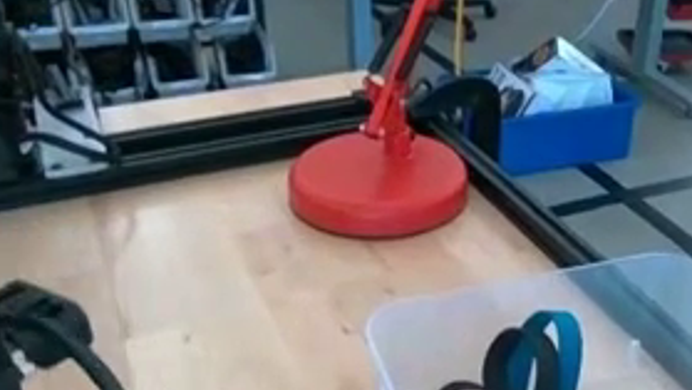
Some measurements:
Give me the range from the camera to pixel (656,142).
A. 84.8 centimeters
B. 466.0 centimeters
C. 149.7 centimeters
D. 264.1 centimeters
D.
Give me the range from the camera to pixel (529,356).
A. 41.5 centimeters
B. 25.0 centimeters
A.
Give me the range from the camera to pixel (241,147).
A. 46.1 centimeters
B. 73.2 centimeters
B.
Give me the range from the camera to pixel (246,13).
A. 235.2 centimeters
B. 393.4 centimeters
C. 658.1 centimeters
A.
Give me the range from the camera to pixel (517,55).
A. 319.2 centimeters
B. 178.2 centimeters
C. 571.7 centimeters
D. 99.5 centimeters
A.
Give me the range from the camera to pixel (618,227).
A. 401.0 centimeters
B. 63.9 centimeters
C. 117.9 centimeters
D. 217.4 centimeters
D.
